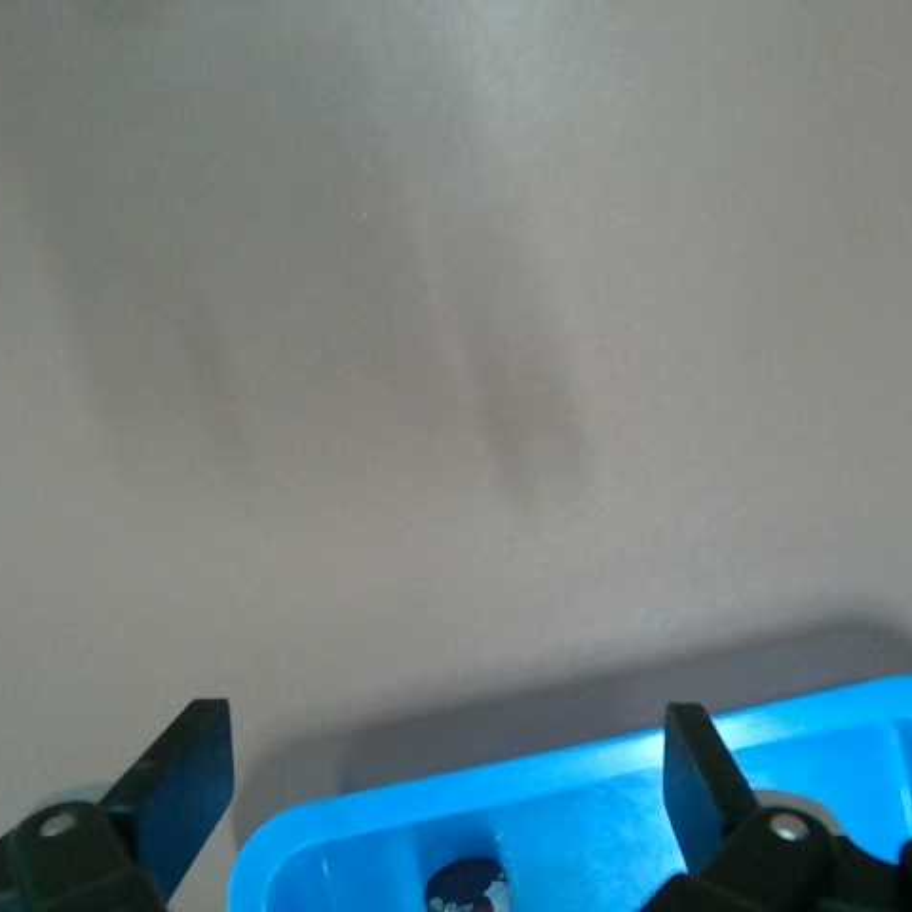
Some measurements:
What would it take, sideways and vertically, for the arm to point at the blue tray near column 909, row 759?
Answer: 15.8 cm to the right; 5.1 cm down.
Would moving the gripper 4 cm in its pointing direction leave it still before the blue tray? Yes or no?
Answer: Yes.
